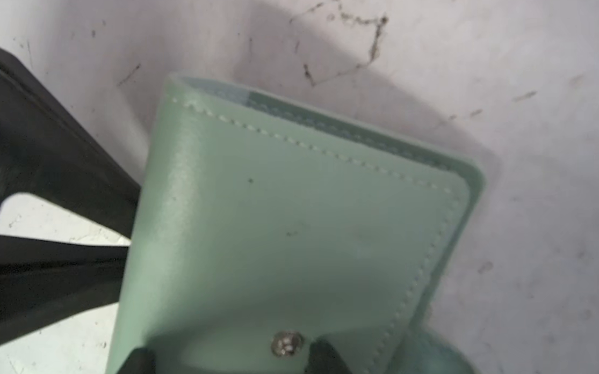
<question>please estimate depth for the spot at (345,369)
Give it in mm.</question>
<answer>Around 89 mm</answer>
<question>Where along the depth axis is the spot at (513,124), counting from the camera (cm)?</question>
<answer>Around 9 cm</answer>
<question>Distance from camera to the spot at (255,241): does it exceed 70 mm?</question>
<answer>Yes</answer>
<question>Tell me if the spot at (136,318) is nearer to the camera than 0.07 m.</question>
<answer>No</answer>
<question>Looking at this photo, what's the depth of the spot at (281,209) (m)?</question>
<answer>Around 0.08 m</answer>
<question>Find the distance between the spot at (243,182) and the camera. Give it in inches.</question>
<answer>Around 3 in</answer>
